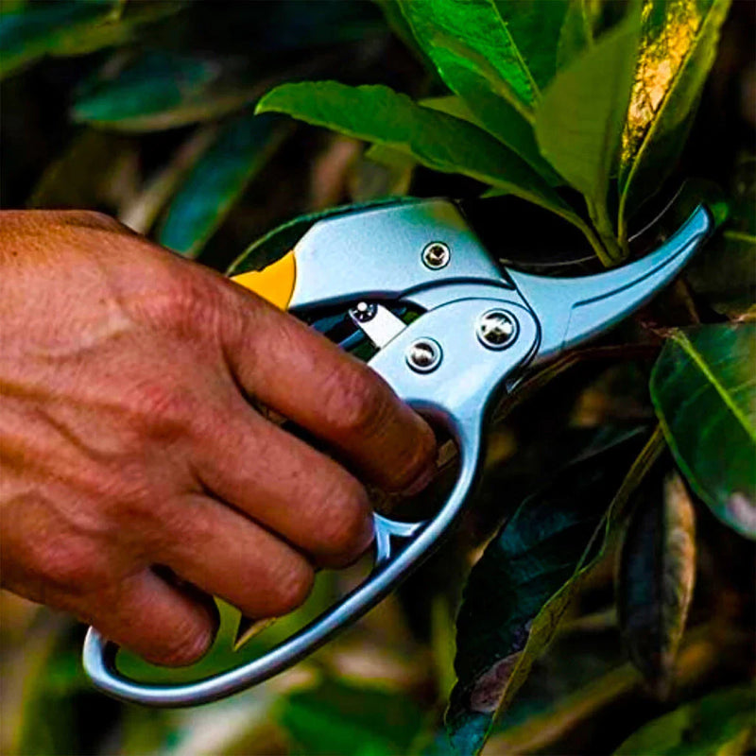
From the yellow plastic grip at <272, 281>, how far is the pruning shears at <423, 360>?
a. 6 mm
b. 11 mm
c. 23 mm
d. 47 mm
d.
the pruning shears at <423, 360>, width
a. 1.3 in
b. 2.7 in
b.
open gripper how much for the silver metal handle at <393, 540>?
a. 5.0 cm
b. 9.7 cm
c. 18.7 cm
a.
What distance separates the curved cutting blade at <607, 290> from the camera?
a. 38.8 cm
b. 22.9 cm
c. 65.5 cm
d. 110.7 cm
c.
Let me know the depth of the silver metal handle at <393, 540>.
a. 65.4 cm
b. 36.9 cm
a.
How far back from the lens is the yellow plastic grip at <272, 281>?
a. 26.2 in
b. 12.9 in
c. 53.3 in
a.
